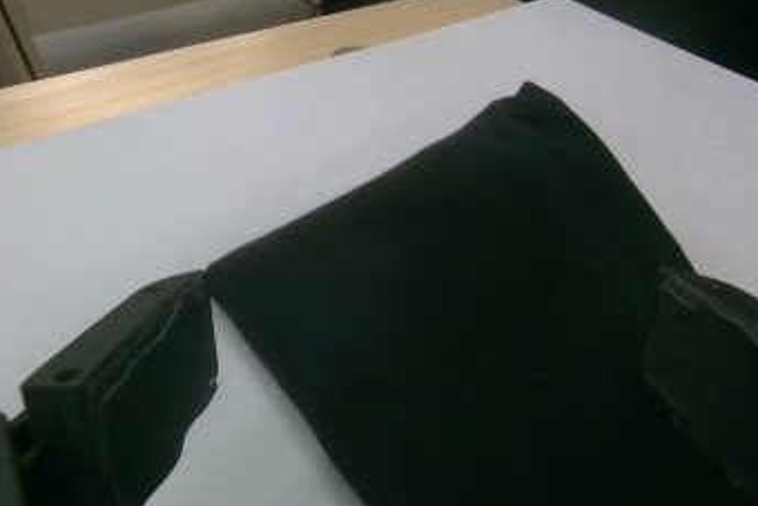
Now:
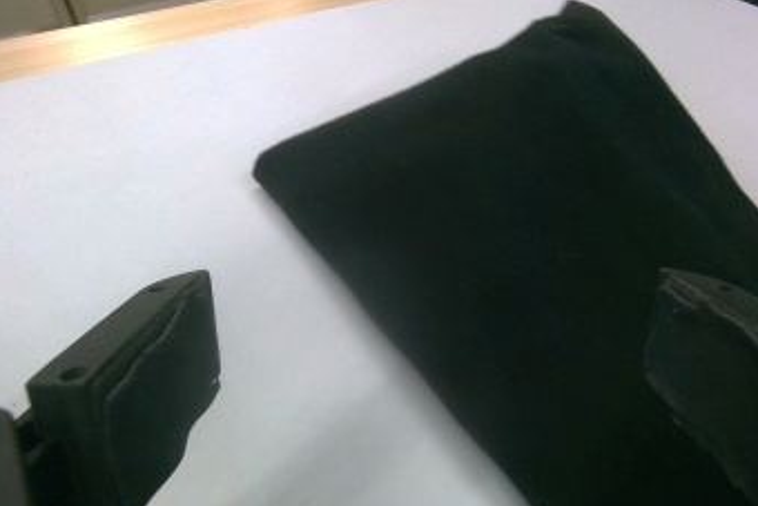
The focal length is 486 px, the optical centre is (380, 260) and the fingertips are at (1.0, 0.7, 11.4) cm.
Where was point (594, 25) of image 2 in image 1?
[548, 108]
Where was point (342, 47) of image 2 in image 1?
[298, 117]
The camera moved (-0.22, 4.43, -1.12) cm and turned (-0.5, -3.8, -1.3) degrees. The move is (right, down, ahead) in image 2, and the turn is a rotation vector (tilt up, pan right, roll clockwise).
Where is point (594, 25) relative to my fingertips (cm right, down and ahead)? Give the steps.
In image 1: (548, 108)
Lens distortion: small
Corrected for the turn = (548, 108) rotated by (0.5, 3.8, 1.3) degrees = (589, 104)
Parallax in y = 104 - 25 = 79 px
Pixels from centre = 104 - 260 = -156 px
Depth = (focal length * move down - pixels from centre * move ahead) / parallax = (486 * 4.43 - (-156) * (-1.12)) / 79 = (2152.98 - 174.72) / 79 = 1978.26 / 79 = 25.0 cm
Right of the camera: about 11.2 cm
Down from the camera: about -12.3 cm
From the fingertips = (right, down, depth) - fingertips = (11.2, -12.3, 25.0) - (1.0, 0.7, 11.4) = (10.2, -13.0, 13.6) cm
Is that point where the fingertips would close? no
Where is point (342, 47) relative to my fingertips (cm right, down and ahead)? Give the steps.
In image 1: (298, 117)
Lens distortion: small
Corrected for the turn = (298, 117) rotated by (0.5, 3.8, 1.3) degrees = (334, 112)
Parallax in y = 112 - 47 = 65 px
Pixels from centre = 112 - 260 = -148 px
Depth = (focal length * move down - pixels from centre * move ahead) / parallax = (486 * 4.43 - (-148) * (-1.12)) / 65 = (2152.98 - 165.76) / 65 = 1987.22 / 65 = 30.6 cm
Right of the camera = (x - centre x) * depth / focal length = (342 - 380) * 30.6 / 486 = -2.4 cm
Down from the camera = (y - centre y) * depth / focal length = (47 - 260) * 30.6 / 486 = -13.4 cm
From the fingertips = (right, down, depth) - fingertips = (-2.4, -13.4, 30.6) - (1.0, 0.7, 11.4) = (-3.4, -14.1, 19.2) cm
Is that point where the fingertips would close? no
